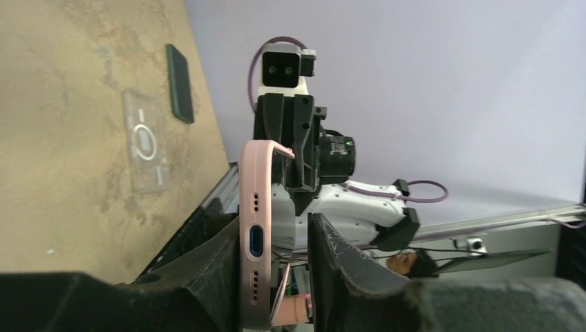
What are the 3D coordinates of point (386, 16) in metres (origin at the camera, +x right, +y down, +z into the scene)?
(0.206, -0.352, 0.681)

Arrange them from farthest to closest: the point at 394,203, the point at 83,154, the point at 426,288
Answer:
the point at 394,203, the point at 83,154, the point at 426,288

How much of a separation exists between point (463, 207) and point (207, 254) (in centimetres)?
88.9

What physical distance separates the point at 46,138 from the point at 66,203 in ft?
0.22

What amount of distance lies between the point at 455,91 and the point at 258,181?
76.9cm

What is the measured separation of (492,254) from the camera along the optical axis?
79.5 cm

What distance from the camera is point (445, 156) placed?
78.2cm

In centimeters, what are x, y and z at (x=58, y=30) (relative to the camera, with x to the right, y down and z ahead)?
(-26.4, -15.2, 32.4)

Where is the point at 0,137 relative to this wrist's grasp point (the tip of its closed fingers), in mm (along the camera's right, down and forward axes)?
(-244, -52, 101)

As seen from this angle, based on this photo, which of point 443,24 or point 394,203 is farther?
point 443,24

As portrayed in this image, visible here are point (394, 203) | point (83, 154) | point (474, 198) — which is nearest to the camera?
point (83, 154)

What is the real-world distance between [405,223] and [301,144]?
1.055 ft

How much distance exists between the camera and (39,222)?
0.27 meters

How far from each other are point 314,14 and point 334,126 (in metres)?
0.27

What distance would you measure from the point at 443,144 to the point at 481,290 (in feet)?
2.71

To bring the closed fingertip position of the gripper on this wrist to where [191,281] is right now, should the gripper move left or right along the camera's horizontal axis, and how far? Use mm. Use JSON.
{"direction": "left", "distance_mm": 16}

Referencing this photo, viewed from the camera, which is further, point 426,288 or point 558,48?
point 558,48

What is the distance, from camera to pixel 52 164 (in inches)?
11.44

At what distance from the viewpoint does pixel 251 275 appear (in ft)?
0.33

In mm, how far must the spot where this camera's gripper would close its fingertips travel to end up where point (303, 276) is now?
1435

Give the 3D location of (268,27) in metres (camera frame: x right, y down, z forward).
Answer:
(-0.070, -0.338, 0.707)

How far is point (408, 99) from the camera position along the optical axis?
739mm

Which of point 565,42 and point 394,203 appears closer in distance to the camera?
point 394,203

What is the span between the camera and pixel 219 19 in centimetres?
70.8

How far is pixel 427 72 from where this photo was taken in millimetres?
715

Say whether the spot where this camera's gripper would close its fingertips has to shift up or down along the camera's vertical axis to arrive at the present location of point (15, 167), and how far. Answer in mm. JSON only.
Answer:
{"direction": "up", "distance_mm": 26}

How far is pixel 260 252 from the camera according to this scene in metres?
0.10
